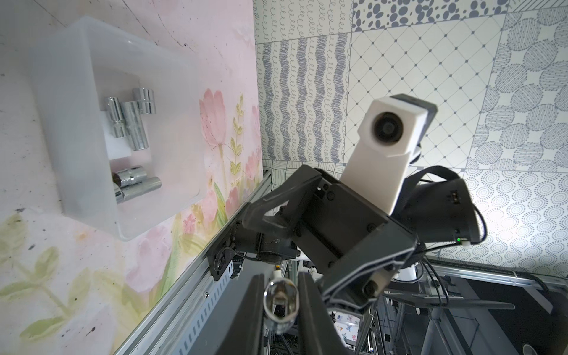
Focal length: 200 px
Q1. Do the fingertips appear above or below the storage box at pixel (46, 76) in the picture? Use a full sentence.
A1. In the picture, the fingertips are below the storage box at pixel (46, 76).

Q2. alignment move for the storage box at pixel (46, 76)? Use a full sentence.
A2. To face the storage box at pixel (46, 76) head-on, the hand should translate 172 millimeters to the left and 81 millimeters up.

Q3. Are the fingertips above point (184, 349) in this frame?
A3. Yes.

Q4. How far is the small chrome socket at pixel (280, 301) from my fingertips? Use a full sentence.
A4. Right now, the small chrome socket at pixel (280, 301) is 21 millimeters from the gripper tips.

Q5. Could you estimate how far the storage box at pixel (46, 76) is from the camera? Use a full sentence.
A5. Looking through the camera, the storage box at pixel (46, 76) is about 146 millimeters away.

